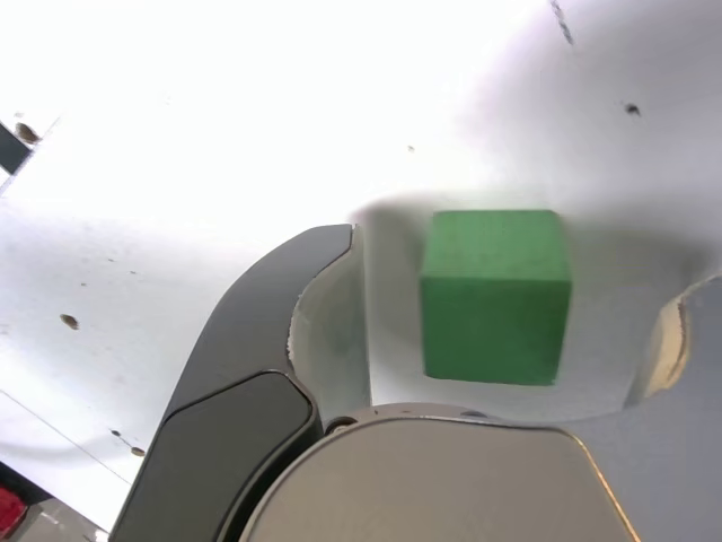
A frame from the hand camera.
The physical width of the green cube at <494, 273> comes out to 4 cm.
From where the picture was taken, the green cube at <494, 273> is about 11 cm away.
Tip to tip, the green cube at <494, 273> measures about 5 cm.
